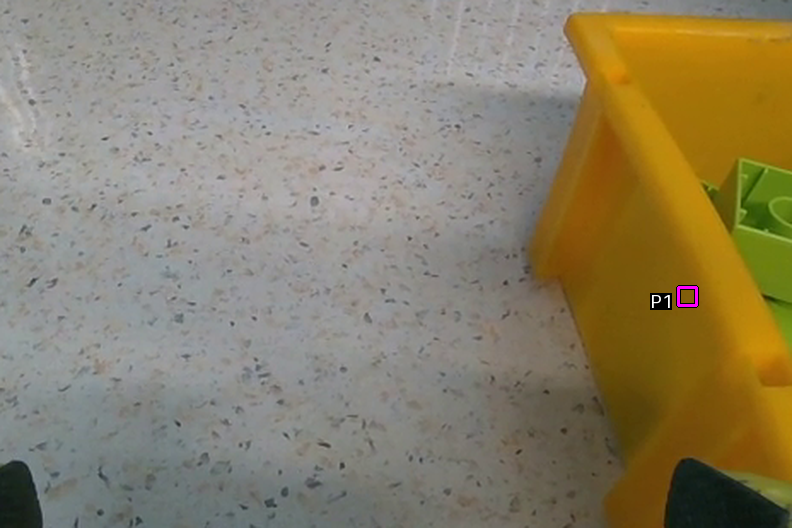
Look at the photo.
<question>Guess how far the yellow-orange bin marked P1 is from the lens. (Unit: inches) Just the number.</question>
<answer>5.1</answer>
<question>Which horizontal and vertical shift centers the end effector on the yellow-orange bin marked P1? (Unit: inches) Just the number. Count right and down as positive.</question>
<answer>[2.6, -0.3]</answer>
